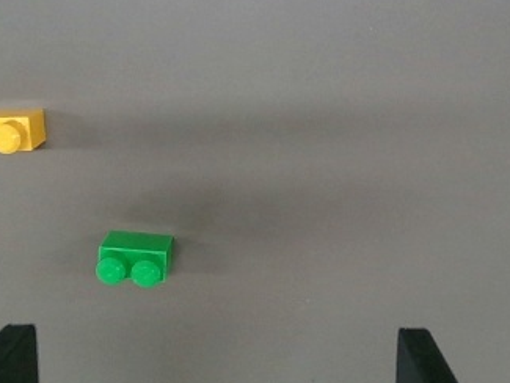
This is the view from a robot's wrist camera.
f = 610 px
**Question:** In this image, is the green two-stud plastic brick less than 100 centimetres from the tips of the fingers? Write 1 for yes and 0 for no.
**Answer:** 1

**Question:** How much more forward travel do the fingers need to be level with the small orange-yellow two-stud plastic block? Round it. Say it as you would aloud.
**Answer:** Thirty-six centimetres.

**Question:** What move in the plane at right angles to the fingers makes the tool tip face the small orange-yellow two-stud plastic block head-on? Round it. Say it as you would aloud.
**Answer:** Left twenty-one centimetres, up one centimetre.

